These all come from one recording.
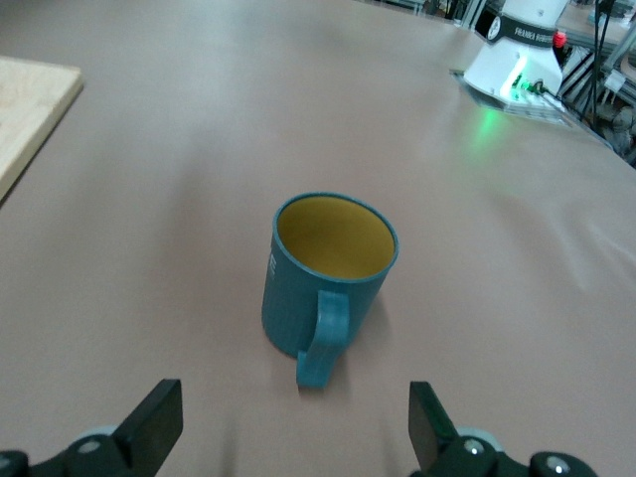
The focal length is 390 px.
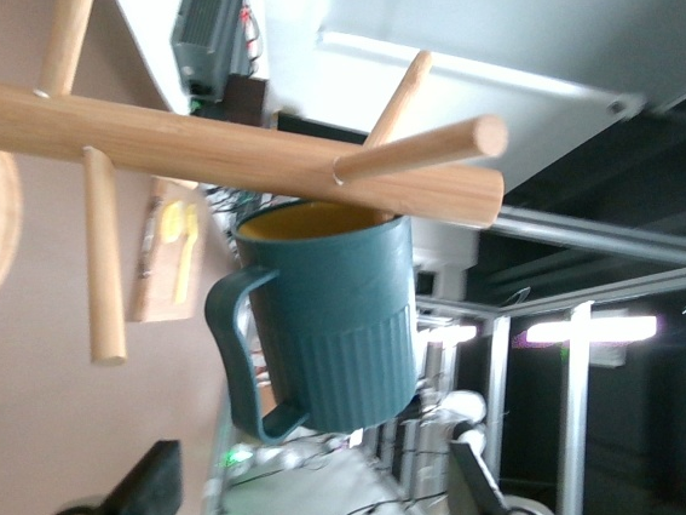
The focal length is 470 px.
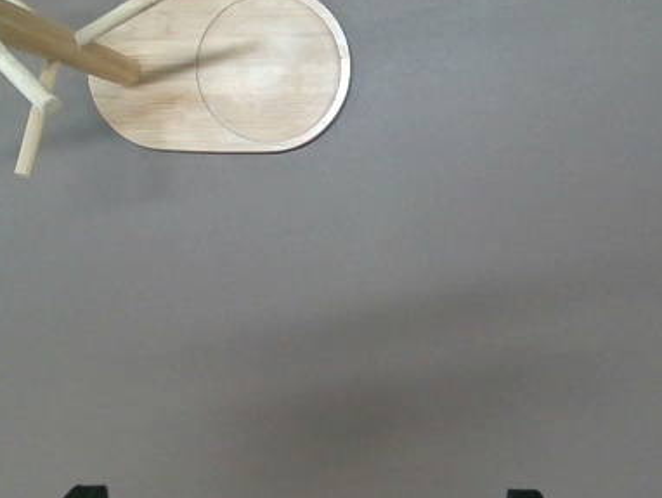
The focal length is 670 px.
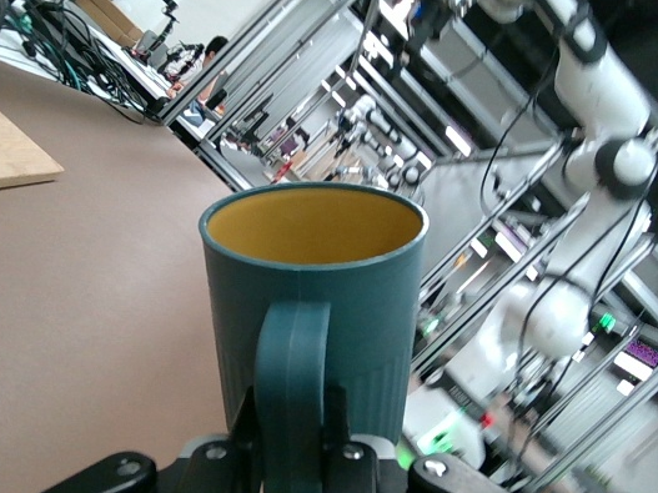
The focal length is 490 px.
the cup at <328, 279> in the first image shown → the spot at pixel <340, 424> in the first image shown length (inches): 4.0
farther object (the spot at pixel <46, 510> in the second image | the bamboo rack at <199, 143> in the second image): spot at pixel <46, 510> in the second image
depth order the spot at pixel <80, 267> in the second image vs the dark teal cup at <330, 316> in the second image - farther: spot at pixel <80, 267> in the second image
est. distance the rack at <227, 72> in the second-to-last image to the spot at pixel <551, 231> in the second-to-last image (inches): 11.8
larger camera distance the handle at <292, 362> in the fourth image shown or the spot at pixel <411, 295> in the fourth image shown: spot at pixel <411, 295> in the fourth image shown
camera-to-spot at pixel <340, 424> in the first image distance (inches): 9.5
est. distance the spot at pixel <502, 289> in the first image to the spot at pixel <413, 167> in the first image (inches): 8.4
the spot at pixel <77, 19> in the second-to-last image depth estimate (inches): 22.2
